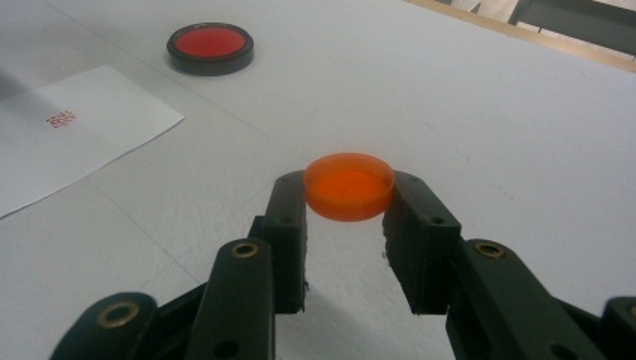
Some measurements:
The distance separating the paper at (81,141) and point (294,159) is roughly 12.9cm.
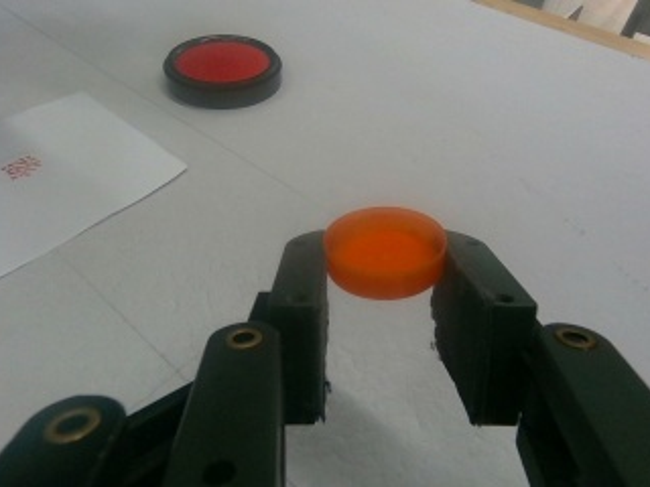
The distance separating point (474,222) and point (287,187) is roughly 8.8cm.
